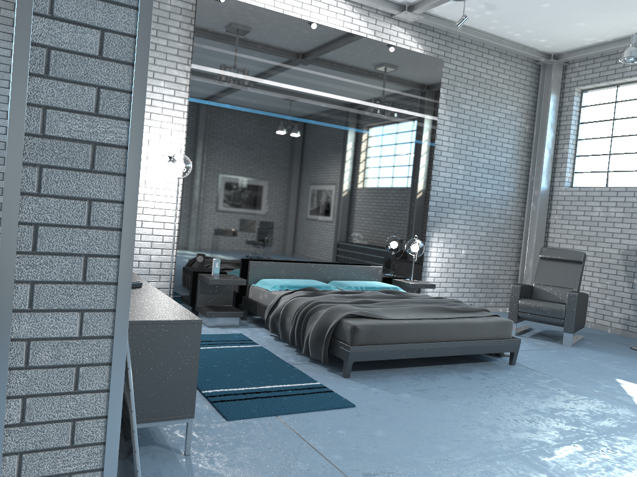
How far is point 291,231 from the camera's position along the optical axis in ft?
21.5

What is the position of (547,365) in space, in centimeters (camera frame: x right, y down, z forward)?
(221, 123, 532)

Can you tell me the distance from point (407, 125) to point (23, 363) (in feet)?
21.2

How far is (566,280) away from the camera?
22.8ft

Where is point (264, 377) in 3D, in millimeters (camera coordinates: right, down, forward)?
(-397, 1030, 4068)

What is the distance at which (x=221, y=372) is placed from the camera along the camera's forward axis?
4089 millimetres

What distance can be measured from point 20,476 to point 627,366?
579 centimetres

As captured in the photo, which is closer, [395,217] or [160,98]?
[160,98]

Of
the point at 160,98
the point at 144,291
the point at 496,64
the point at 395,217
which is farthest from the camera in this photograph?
the point at 496,64

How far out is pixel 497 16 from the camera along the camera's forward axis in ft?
23.3

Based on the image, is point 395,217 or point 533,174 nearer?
point 395,217

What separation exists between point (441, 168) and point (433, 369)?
377 cm

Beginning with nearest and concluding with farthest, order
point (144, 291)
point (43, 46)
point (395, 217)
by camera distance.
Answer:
point (43, 46) < point (144, 291) < point (395, 217)

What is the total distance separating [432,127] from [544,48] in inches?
90.8

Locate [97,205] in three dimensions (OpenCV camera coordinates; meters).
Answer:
(-0.57, -0.08, 1.42)

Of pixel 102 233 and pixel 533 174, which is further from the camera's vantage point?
pixel 533 174

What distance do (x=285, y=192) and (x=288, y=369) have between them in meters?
2.67

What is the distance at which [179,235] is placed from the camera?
5.91 m

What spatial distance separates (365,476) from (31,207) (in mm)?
2042

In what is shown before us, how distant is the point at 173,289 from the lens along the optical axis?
5.93m

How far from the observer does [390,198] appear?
723cm

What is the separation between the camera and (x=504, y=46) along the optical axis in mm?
7853

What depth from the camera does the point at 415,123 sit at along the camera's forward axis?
288 inches
